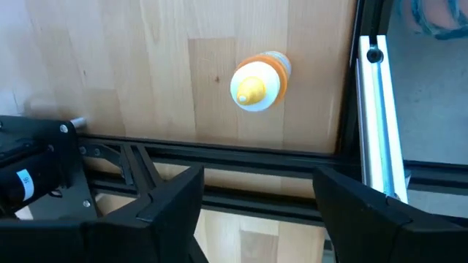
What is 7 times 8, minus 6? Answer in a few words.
It is 50
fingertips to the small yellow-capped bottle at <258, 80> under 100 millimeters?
yes
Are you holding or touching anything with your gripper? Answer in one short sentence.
No, the gripper doesn't appear to be holding anything.
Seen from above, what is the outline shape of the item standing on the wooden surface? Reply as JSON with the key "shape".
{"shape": "round"}
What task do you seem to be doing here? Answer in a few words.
Possibly reaching for a small bottle
